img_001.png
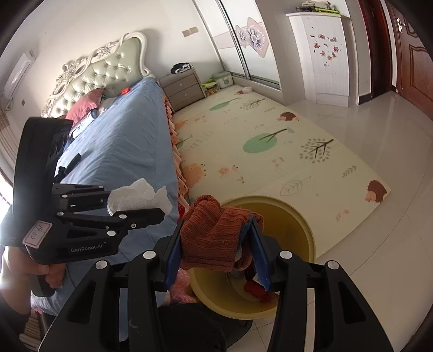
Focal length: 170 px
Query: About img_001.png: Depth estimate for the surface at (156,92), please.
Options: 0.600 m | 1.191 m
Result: 1.191 m
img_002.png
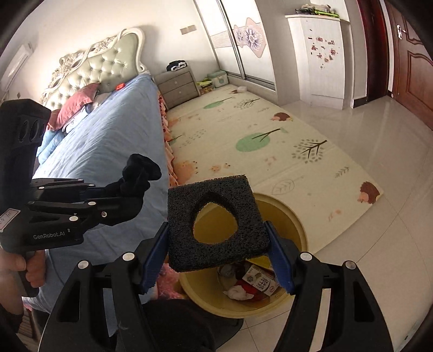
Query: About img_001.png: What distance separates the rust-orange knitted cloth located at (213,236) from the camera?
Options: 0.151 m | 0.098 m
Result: 0.098 m
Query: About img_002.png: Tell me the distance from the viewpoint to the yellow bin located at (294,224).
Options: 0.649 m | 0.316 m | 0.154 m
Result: 0.316 m
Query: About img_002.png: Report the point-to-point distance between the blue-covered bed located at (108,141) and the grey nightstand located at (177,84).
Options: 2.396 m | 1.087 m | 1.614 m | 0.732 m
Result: 1.614 m
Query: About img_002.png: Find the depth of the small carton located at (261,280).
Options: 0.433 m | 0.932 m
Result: 0.433 m
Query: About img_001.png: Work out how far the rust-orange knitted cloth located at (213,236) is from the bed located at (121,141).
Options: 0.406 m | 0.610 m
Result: 0.406 m
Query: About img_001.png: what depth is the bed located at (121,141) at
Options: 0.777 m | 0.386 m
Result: 0.386 m
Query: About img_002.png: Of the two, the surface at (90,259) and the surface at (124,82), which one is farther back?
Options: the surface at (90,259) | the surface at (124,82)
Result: the surface at (124,82)
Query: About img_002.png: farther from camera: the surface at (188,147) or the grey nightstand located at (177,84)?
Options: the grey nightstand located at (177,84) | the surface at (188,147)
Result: the grey nightstand located at (177,84)
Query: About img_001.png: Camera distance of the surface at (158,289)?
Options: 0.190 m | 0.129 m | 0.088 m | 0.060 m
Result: 0.060 m
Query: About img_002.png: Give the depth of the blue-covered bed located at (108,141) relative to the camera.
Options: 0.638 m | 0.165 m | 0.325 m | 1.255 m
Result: 0.325 m
